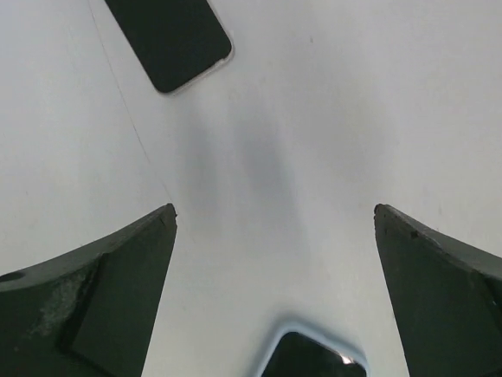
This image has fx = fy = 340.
How far in front of the tool tip does the phone at column 176, row 35 sit along the gripper's pointing direction, ignoring sideways offset? (Unit: cm) Around 16.4 cm
left/right distance from the fingertips to the phone at column 176, row 35
(Unit: cm) 7.6 cm to the left
